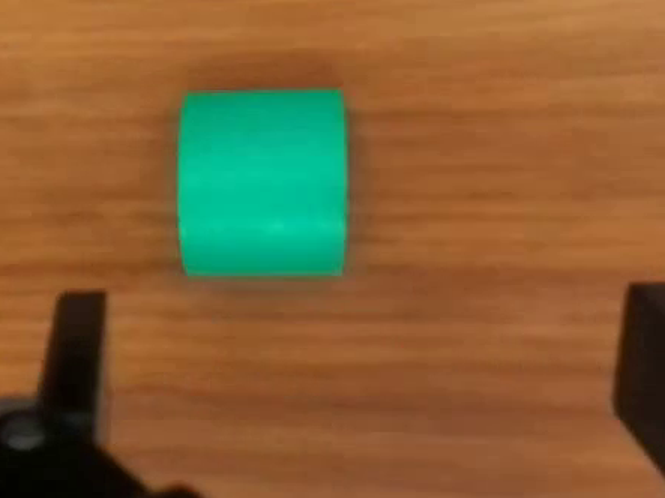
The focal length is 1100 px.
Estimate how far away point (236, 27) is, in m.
0.21
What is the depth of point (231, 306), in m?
0.22
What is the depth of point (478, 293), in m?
0.21
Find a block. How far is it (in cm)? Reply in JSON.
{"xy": [261, 183], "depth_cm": 19.1}
